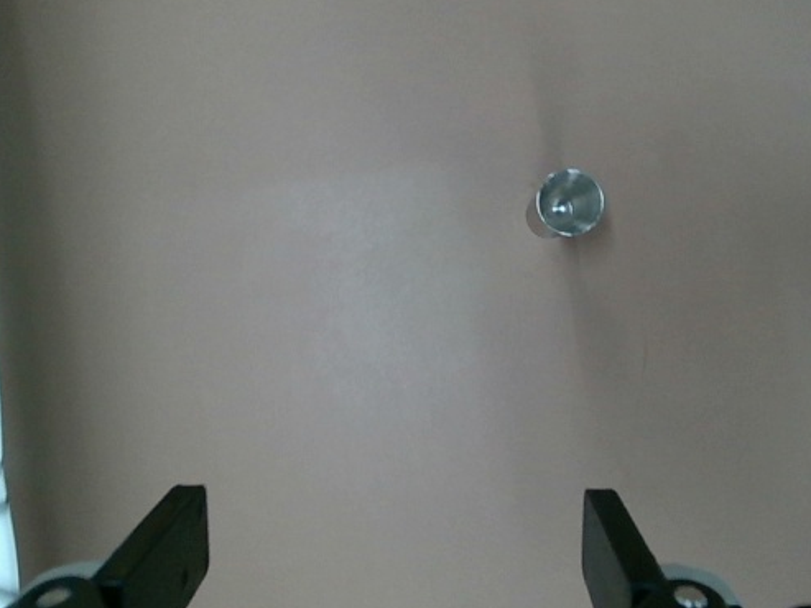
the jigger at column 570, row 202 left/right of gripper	Right.
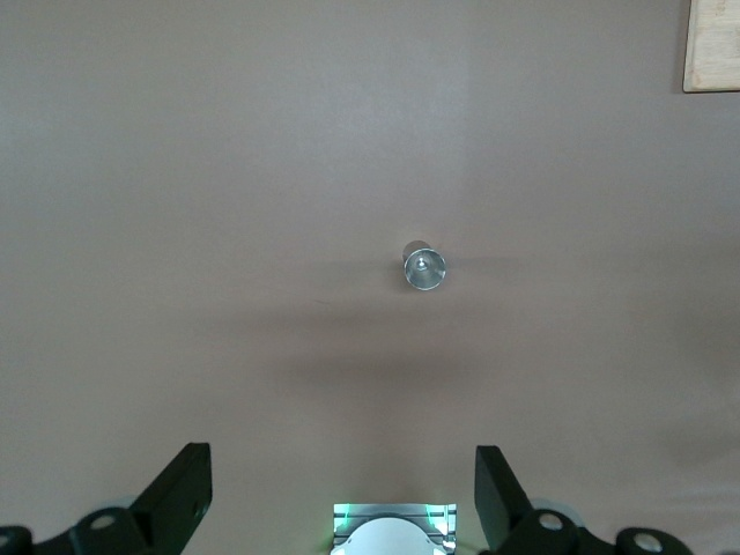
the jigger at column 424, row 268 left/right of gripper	Right.
